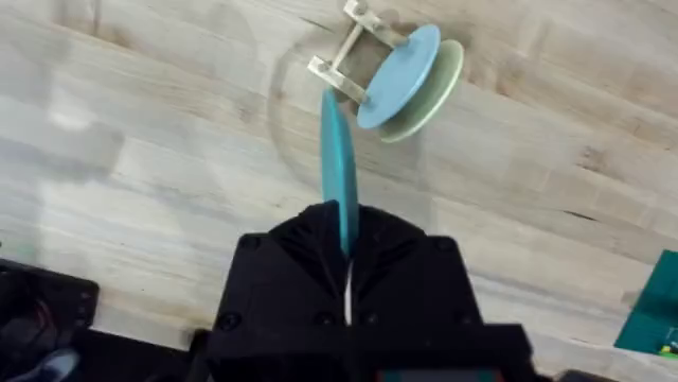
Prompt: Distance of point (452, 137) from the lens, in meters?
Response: That's 0.458 meters.

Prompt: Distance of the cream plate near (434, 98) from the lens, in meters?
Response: That's 0.332 meters.

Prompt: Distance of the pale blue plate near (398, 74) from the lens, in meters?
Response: That's 0.364 meters.

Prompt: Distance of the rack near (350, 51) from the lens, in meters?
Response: That's 0.421 meters.

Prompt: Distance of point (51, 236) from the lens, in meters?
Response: That's 0.463 meters.

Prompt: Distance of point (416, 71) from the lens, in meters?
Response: That's 0.333 meters.

